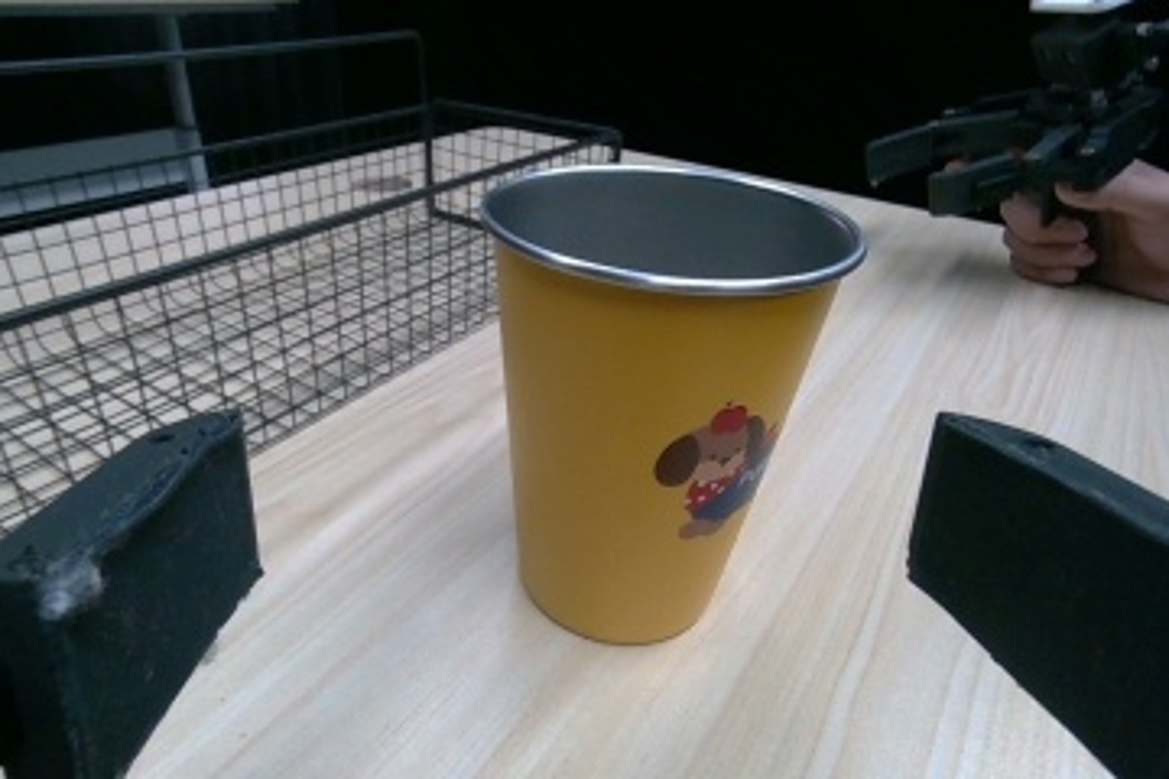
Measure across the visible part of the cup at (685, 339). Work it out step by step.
True size ≈ 11.8 cm
Edge pixels: (667, 169), (712, 592)
Size in the image = √((712 - 667)² + (592 - 169)²) = 425 px
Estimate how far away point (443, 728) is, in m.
0.173
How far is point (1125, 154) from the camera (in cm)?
35.2
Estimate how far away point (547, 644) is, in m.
0.195
